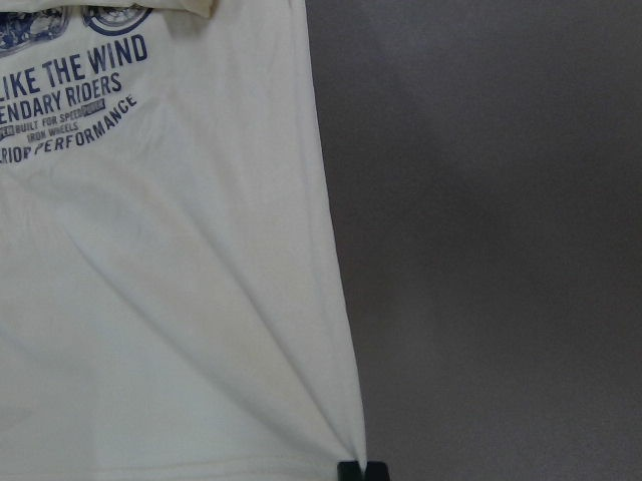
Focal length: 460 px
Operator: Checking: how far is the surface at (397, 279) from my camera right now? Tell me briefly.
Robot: Roughly 29.3 cm.
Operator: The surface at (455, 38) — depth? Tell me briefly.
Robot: Close to 28.8 cm.
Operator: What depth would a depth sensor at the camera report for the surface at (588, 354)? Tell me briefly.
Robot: Somewhere near 28.1 cm.
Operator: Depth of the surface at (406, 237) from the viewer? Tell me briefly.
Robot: Approximately 29.2 cm.
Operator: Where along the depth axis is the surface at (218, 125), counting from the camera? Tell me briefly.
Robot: Maybe 30.1 cm.
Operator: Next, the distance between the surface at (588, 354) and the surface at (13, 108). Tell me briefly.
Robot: Best guess: 40.7 cm.
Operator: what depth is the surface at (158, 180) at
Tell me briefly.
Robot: About 30.6 cm.
